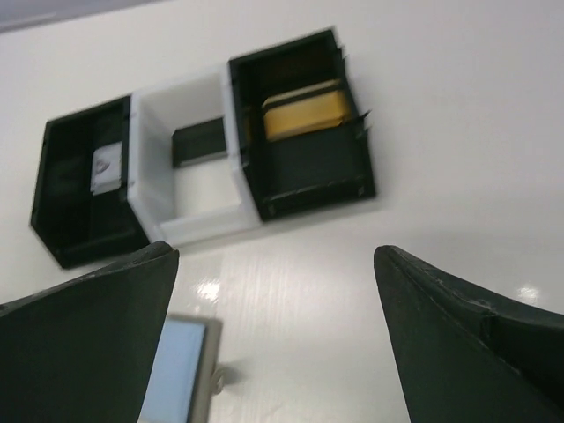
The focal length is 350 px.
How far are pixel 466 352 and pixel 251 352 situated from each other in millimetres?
294

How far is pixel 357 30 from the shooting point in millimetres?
461

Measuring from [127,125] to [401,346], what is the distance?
0.367 m

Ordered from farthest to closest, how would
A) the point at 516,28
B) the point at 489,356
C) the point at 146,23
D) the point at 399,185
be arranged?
1. the point at 146,23
2. the point at 516,28
3. the point at 399,185
4. the point at 489,356

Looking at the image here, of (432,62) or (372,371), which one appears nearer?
(372,371)

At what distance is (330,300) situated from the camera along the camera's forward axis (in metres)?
0.343

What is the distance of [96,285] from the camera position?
0.301ft

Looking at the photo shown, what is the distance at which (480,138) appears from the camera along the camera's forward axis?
0.373 m

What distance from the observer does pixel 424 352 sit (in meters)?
0.098

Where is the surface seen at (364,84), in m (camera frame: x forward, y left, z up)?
(0.429, -0.105, 0.157)

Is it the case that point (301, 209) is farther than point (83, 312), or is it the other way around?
point (301, 209)

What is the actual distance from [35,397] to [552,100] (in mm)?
490

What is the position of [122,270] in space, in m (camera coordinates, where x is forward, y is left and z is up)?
(0.103, 0.048, -0.018)

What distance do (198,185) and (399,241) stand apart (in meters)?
0.241

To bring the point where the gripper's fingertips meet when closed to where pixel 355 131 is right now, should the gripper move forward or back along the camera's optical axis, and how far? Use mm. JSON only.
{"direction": "forward", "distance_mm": 177}

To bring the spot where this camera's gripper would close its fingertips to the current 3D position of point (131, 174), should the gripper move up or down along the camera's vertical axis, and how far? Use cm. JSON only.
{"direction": "up", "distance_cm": 5.4}

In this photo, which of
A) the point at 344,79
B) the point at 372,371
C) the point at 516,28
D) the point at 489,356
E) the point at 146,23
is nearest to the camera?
the point at 489,356

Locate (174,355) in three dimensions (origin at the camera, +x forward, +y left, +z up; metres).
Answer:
(0.344, 0.108, -0.148)

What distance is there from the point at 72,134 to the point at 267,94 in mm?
257

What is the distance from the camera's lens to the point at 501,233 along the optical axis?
1.097 feet

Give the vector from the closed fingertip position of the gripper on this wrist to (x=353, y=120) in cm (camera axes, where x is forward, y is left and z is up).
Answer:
(17.6, -7.2, 10.3)

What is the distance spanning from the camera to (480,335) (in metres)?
0.071

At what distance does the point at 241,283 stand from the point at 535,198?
1.023 feet

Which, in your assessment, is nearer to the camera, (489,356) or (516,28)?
(489,356)

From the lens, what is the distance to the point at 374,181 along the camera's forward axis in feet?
1.114

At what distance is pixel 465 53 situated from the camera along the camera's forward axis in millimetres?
417

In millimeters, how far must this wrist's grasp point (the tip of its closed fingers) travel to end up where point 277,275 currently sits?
220
